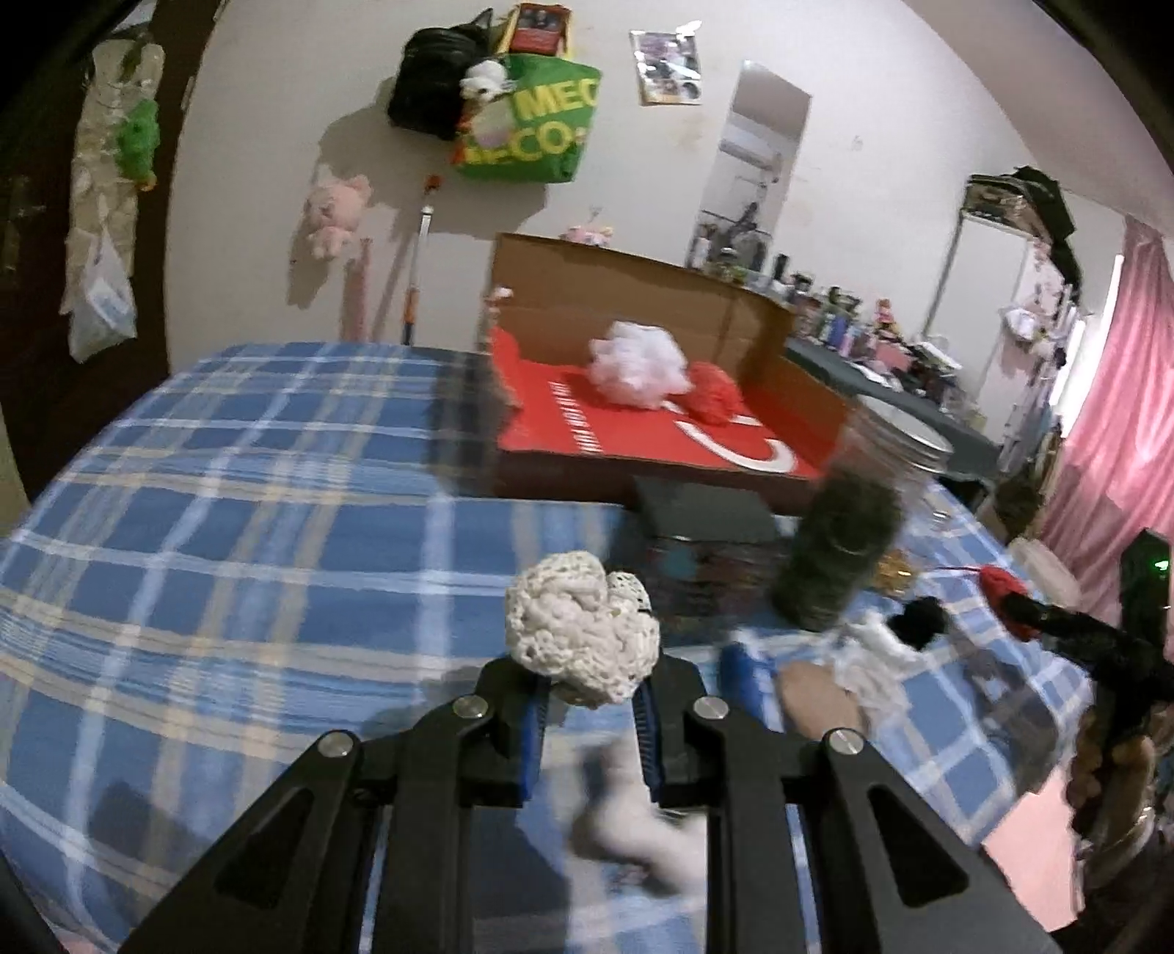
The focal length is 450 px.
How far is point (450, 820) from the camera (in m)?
0.051
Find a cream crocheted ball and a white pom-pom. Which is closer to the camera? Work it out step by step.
Cream crocheted ball: at (580, 637), depth ~ 8.7 cm
White pom-pom: at (639, 362), depth ~ 38.9 cm
Compare the depths: 8.7 < 38.9
Answer: cream crocheted ball
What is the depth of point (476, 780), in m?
0.065
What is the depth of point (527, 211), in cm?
108.7
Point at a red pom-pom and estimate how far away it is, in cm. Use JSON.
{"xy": [714, 391], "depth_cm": 42.8}
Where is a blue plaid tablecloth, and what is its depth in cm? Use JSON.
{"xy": [243, 529], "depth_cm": 18.4}
